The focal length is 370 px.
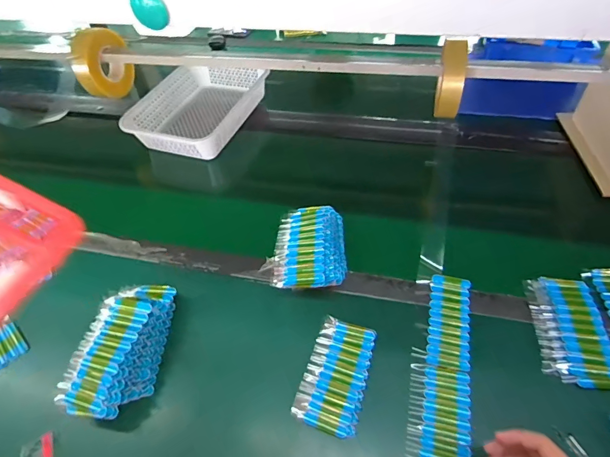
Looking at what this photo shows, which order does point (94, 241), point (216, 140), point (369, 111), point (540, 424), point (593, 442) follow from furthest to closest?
1. point (369, 111)
2. point (216, 140)
3. point (94, 241)
4. point (540, 424)
5. point (593, 442)

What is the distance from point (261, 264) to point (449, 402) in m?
0.382

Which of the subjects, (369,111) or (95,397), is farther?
(369,111)

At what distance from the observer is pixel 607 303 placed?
57.2cm

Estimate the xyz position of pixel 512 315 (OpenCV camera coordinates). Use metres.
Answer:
(0.334, 0.140, 0.570)

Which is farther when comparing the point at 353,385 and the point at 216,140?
the point at 216,140

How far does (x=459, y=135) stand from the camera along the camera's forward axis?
2.866 feet

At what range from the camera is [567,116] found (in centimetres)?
88.8

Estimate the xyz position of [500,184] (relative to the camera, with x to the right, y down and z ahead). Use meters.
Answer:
(0.534, -0.120, 0.966)

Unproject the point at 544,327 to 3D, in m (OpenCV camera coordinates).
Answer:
(0.376, 0.155, 0.551)

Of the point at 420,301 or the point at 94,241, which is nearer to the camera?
the point at 420,301

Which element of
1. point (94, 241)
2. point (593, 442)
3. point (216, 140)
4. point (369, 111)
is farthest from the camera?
point (369, 111)

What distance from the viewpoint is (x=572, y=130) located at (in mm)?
893

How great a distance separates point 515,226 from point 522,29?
62.0cm

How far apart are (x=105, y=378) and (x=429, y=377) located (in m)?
0.450

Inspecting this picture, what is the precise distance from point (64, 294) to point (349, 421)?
0.524 metres

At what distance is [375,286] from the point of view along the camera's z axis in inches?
24.77

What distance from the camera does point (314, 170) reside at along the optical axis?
1.001 meters

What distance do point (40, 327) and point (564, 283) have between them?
0.879 metres

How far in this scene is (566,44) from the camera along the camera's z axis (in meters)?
0.972

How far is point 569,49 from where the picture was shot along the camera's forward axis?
37.56 inches

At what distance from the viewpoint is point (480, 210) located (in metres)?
1.003

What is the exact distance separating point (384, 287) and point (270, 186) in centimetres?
49.8
